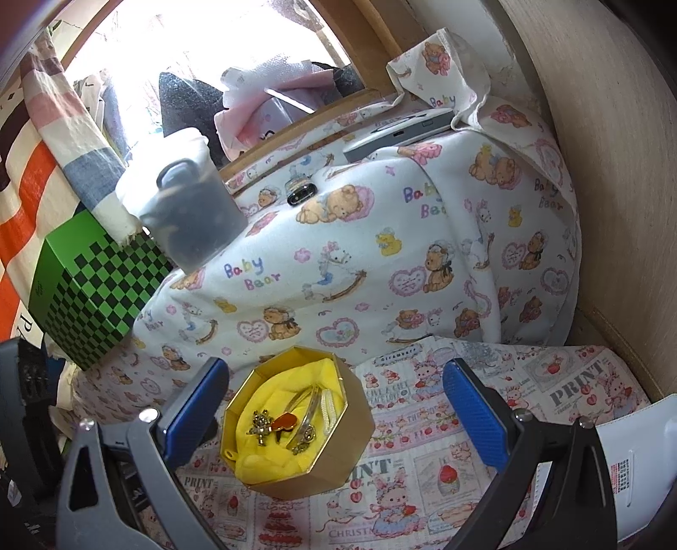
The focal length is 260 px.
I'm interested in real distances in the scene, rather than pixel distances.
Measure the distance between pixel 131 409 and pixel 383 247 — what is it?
447mm

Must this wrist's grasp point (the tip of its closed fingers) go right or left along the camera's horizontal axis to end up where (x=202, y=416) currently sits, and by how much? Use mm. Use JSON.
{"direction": "left", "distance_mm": 51}

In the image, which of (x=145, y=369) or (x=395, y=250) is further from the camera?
(x=145, y=369)

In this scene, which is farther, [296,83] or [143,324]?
[296,83]

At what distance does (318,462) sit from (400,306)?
0.415 feet

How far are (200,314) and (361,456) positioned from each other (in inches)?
6.58

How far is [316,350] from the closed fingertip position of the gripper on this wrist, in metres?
0.07

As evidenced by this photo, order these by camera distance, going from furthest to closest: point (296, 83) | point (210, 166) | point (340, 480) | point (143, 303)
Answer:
point (296, 83)
point (143, 303)
point (210, 166)
point (340, 480)

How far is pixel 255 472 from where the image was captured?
11.8cm

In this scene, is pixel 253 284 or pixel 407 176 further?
pixel 253 284

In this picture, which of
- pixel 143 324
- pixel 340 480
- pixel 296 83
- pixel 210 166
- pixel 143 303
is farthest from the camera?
pixel 296 83

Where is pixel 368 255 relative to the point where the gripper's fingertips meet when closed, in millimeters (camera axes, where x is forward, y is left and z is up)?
(37, -19, 56)

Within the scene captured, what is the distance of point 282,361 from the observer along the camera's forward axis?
0.726 feet

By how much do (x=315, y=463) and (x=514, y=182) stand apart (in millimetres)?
222

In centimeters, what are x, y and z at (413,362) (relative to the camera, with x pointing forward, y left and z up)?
(20.3, -6.3, -6.4)

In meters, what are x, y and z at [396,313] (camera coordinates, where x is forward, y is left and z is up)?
(0.201, -0.047, -0.022)

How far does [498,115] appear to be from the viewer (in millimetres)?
122

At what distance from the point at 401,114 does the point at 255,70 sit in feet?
0.69

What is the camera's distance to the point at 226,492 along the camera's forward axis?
159 mm

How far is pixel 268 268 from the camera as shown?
0.552 feet

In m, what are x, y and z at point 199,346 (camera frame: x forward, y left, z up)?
(0.214, 0.129, -0.057)

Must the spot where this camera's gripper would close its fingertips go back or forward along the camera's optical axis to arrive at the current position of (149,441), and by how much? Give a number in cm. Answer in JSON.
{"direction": "back", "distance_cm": 7.8}

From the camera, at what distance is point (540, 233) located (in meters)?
0.17

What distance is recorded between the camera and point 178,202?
0.16 m

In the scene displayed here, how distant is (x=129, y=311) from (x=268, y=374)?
0.519 feet

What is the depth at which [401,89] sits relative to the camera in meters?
0.20

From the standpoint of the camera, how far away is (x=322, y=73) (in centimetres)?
26.4
